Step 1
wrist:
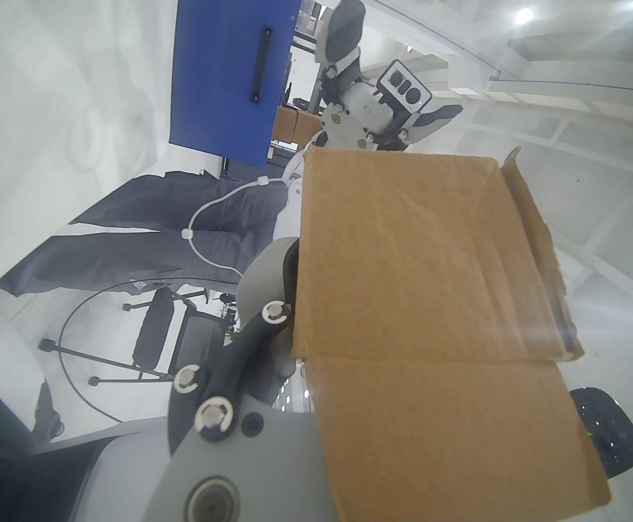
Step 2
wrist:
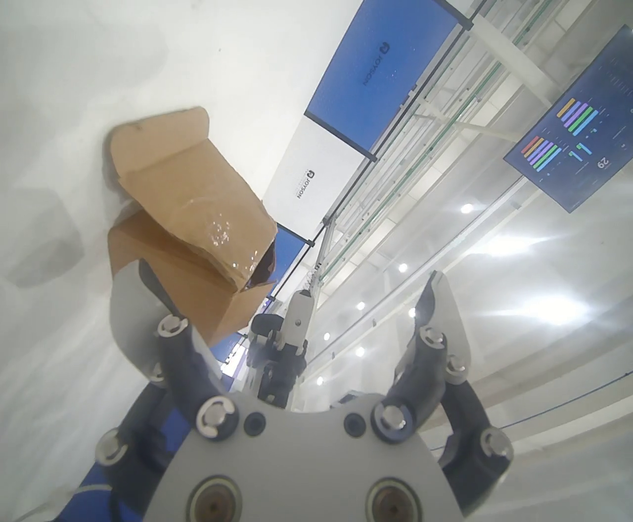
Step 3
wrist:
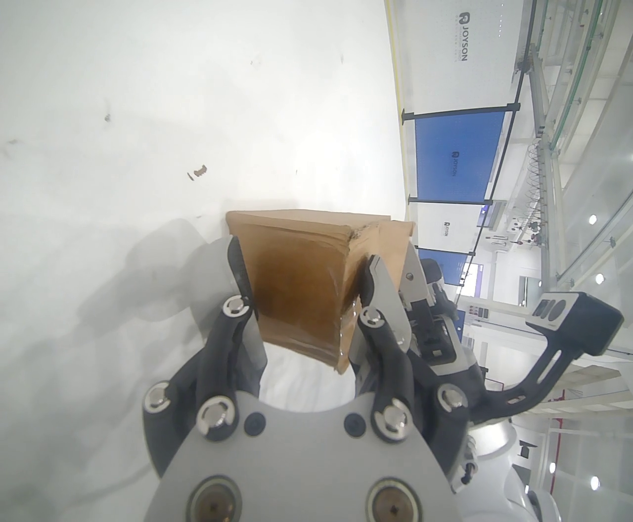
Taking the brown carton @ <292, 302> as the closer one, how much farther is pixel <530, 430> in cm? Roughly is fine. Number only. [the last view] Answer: 523
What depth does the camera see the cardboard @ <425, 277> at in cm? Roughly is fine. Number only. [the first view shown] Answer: 8
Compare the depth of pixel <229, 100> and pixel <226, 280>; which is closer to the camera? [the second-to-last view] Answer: pixel <226, 280>
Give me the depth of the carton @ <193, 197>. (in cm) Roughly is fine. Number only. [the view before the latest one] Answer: 13
